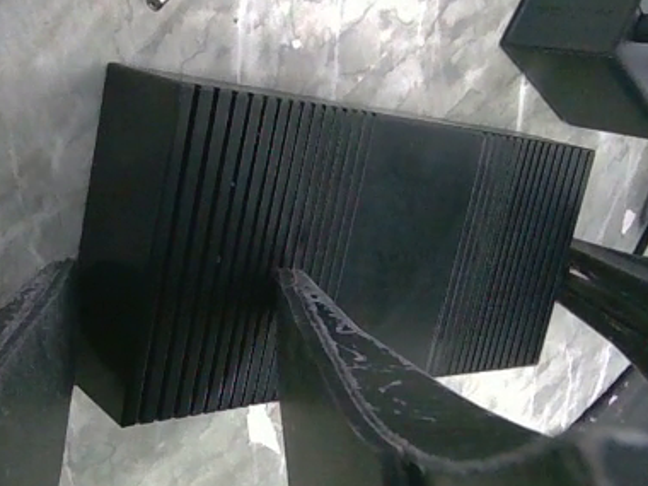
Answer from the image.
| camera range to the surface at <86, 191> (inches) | 6 |
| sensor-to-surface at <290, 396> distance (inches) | 5 |
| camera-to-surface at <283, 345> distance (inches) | 6 |
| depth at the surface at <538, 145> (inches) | 8 |
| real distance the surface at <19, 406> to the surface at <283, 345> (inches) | 2 |
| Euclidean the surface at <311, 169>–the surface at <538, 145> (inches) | 3 |
